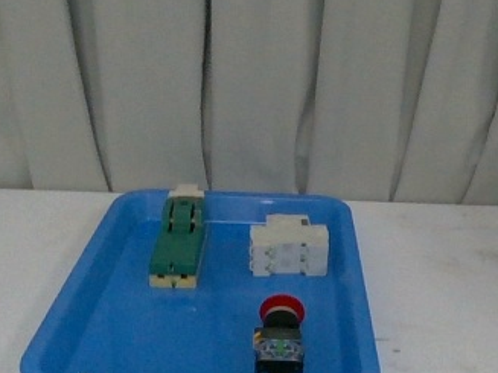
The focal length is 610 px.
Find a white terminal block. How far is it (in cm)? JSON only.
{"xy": [287, 244], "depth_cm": 58.3}
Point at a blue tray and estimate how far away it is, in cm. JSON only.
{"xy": [151, 346], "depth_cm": 50.7}
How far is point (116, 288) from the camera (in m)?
0.577
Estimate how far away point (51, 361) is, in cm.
45.2
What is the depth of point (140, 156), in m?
0.703
